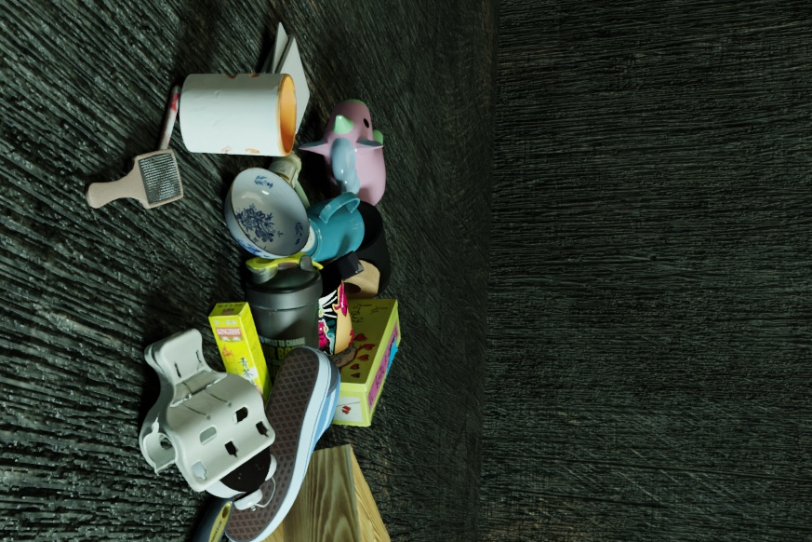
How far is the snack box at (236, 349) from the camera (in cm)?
99.4
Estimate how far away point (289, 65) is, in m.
1.09
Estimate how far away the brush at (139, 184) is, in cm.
78.3
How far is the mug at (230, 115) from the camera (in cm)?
88.5
